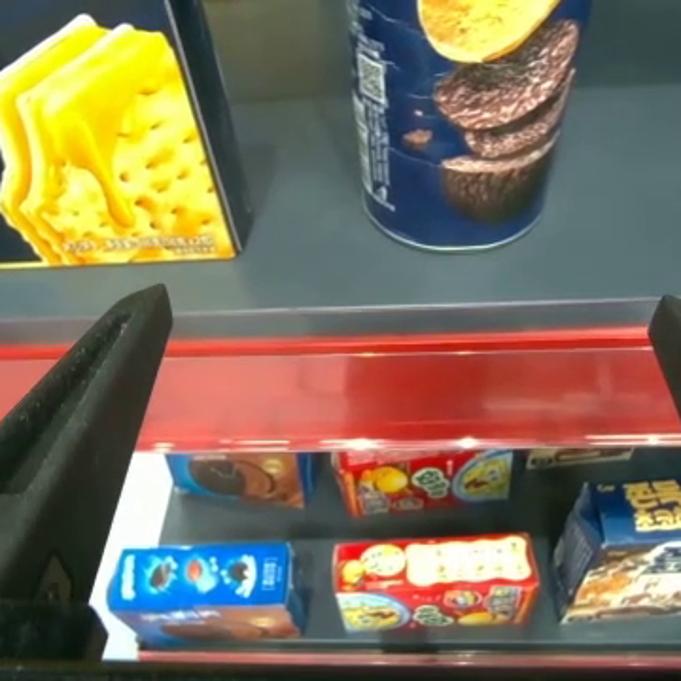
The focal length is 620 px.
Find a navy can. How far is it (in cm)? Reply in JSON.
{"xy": [464, 63], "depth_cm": 15.9}
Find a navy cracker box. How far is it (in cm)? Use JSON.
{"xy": [640, 560], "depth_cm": 40.5}
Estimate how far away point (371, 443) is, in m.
0.211
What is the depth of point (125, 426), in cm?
10.5
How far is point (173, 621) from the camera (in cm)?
45.3
